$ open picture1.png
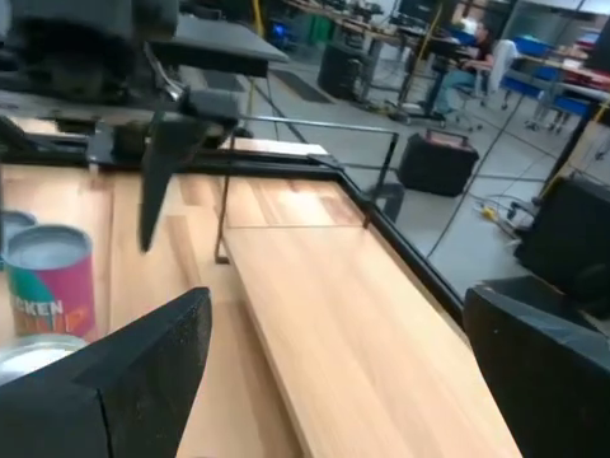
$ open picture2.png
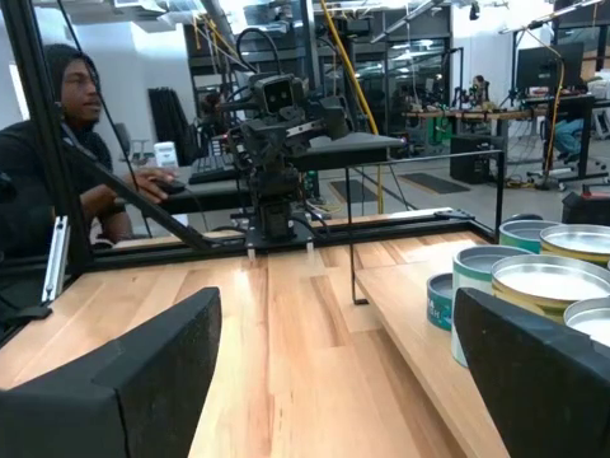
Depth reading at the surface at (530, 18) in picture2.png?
Along the camera's viewing axis, the surface at (530, 18) in picture2.png is 4.73m out.
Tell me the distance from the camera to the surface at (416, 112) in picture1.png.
Measured from the camera, the surface at (416, 112) in picture1.png is 4.67m away.
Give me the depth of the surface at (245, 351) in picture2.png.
The surface at (245, 351) in picture2.png is at a depth of 0.46m.
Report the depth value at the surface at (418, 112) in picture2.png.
The camera sees the surface at (418, 112) in picture2.png at a depth of 4.87m.
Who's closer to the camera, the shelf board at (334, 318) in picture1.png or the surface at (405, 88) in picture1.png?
Between the shelf board at (334, 318) in picture1.png and the surface at (405, 88) in picture1.png, the one more in the foreground is the shelf board at (334, 318) in picture1.png.
